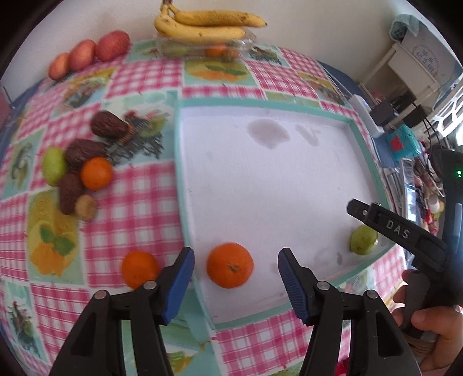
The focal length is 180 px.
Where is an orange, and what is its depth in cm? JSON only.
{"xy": [230, 264], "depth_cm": 12.8}
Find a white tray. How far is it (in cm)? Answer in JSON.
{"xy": [267, 180], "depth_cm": 19.2}
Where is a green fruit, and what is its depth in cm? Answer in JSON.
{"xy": [364, 239], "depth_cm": 17.2}
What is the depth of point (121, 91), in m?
0.18
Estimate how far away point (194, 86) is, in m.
0.21
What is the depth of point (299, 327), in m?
0.15
